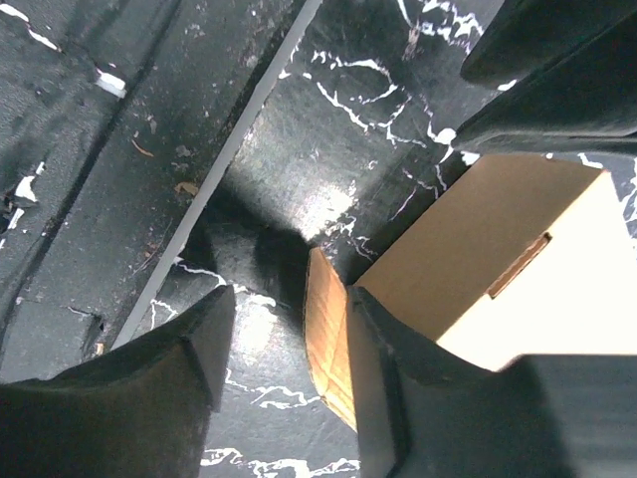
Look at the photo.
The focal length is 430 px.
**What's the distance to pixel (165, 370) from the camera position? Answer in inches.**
The z-distance from the camera to pixel (165, 370) is 3.1 inches.

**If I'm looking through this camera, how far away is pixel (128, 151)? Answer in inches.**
From the lens, pixel (128, 151) is about 5.9 inches away.

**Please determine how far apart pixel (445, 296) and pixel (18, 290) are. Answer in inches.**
A string stretched from pixel (445, 296) to pixel (18, 290) would measure 5.7 inches.

